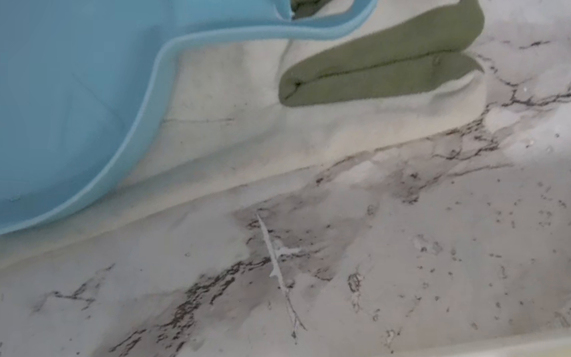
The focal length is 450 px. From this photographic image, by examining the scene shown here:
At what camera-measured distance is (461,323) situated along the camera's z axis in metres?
0.165

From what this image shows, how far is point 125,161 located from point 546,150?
16.6 centimetres

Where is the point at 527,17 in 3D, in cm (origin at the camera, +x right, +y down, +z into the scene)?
(10.4, -6.2, 19.8)

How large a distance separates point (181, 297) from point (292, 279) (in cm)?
4.3

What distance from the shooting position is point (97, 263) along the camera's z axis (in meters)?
0.177

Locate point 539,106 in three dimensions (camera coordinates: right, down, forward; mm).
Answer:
(106, -27, 188)

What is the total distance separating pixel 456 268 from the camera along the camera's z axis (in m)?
0.171

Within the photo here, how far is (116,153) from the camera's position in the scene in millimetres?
164

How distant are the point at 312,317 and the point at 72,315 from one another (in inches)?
3.64

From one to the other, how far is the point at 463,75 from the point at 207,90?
0.100 m

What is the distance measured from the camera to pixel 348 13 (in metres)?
0.157

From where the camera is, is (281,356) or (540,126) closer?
(281,356)

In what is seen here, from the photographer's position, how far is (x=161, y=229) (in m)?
0.179

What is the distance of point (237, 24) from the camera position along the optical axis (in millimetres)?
162

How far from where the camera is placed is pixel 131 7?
18.6cm

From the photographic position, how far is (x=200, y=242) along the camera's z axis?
178 millimetres

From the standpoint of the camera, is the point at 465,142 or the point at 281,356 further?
the point at 465,142

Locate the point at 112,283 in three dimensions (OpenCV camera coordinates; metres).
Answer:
(-0.067, 0.039, 0.175)

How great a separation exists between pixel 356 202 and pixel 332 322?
4.5 cm
